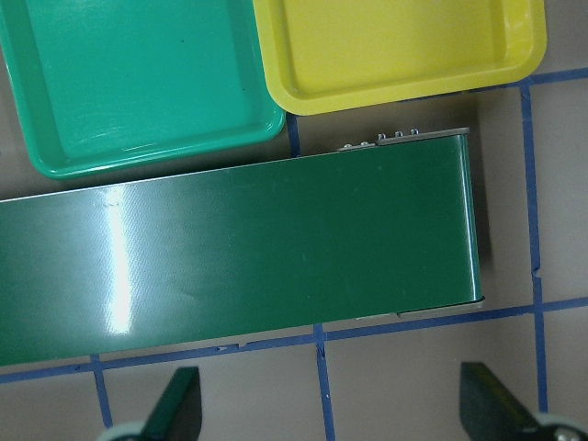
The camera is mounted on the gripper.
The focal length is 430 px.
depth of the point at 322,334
Its depth is about 46.0 cm.
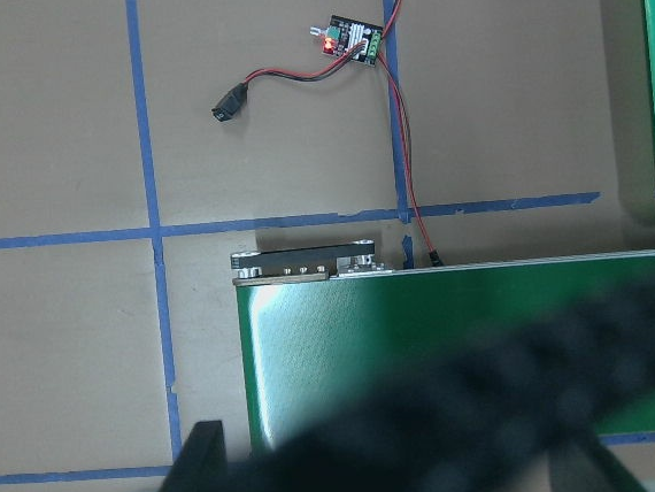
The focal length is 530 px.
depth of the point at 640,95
Its depth is about 48.5 cm.
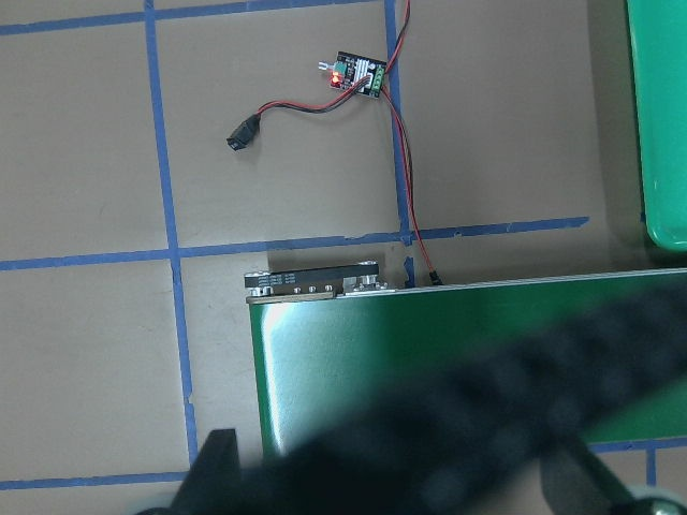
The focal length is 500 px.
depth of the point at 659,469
Its depth is about 51.6 cm.
